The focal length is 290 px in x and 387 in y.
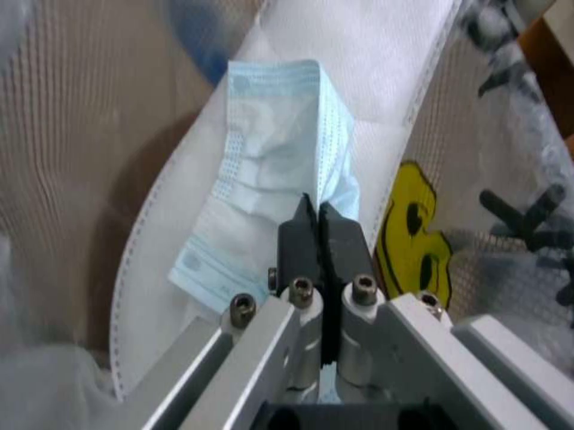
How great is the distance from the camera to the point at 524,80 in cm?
13.3

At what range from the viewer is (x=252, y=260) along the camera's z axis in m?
0.149

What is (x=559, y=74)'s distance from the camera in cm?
121.6

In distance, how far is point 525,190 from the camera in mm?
133

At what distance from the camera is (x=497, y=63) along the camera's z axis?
5.58 inches

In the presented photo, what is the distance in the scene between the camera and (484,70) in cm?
14.7

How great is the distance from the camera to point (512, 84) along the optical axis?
0.136 m

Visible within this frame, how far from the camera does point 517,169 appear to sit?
0.136 meters

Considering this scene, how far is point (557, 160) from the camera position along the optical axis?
0.404 feet
